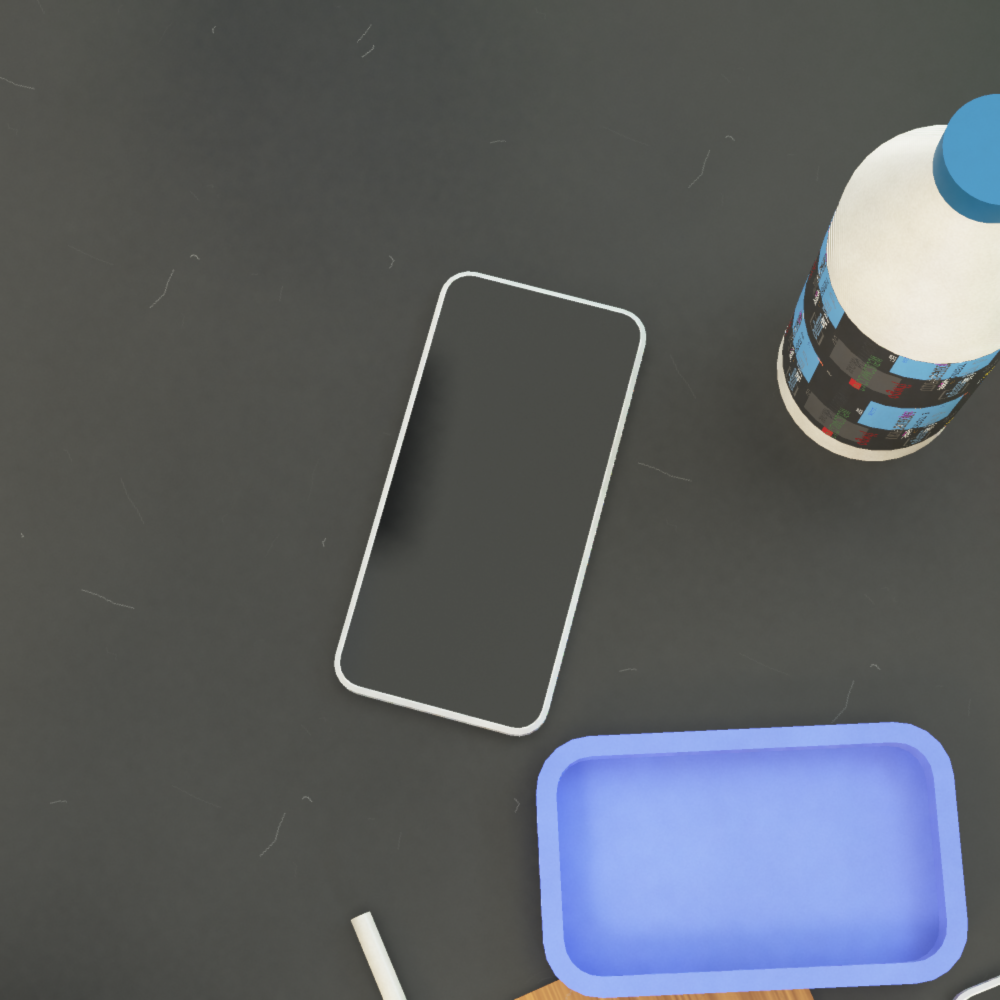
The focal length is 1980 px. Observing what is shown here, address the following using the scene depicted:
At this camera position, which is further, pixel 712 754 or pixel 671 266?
pixel 671 266

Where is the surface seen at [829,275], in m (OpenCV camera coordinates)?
(0.096, -0.065, 0.575)

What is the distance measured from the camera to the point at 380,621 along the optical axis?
66.5cm

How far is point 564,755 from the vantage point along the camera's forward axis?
64.5cm

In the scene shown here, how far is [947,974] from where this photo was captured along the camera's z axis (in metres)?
0.646

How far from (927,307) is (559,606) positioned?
0.594 ft

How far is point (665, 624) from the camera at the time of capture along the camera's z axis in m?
0.672

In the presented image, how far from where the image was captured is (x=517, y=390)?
2.239 ft

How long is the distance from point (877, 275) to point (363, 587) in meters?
0.215

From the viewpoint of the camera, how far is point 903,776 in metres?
0.655

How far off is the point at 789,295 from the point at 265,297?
0.185 meters

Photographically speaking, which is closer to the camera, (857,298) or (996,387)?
(857,298)

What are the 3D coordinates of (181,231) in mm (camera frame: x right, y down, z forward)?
(-114, -96, 706)

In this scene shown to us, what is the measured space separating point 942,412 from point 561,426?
0.130m

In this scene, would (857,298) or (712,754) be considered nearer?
(857,298)

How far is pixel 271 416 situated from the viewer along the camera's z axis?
690 mm

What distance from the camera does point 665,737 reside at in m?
0.646

